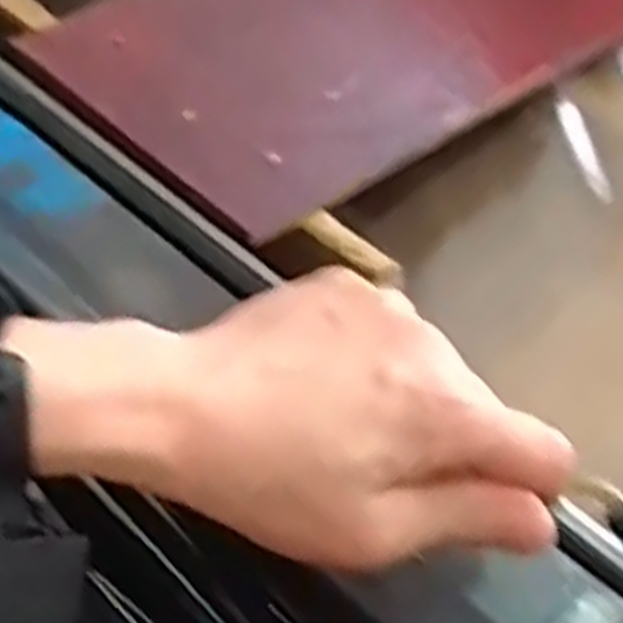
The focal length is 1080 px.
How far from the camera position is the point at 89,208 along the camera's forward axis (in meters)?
0.446

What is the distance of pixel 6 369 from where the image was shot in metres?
0.272

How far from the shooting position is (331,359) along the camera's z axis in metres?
0.303

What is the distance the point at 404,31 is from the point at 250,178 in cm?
15.0

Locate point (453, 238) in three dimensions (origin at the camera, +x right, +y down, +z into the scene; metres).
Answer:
(0.075, -0.038, 0.572)

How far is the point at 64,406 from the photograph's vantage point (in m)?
0.273

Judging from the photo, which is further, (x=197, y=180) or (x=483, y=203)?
(x=483, y=203)

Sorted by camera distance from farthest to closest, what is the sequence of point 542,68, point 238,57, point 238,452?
point 542,68 → point 238,57 → point 238,452

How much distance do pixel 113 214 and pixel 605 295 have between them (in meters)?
0.235

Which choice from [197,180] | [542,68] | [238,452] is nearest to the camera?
[238,452]

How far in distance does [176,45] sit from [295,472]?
0.296 meters

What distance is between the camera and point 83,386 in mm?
278

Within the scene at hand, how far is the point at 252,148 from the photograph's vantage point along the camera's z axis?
48.1 centimetres

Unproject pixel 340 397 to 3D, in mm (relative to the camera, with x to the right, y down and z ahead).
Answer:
(8, 23, 292)

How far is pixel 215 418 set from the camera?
0.287 metres

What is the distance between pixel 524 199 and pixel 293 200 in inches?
6.83

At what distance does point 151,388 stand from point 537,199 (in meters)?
0.355

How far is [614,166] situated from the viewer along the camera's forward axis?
0.589 metres

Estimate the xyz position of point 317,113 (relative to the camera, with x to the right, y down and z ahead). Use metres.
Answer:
(0.003, -0.091, 0.503)

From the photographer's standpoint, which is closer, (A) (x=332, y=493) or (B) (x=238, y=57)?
(A) (x=332, y=493)

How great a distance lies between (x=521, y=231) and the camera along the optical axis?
0.585 meters

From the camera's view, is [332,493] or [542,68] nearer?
[332,493]

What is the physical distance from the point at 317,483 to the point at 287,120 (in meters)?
0.248
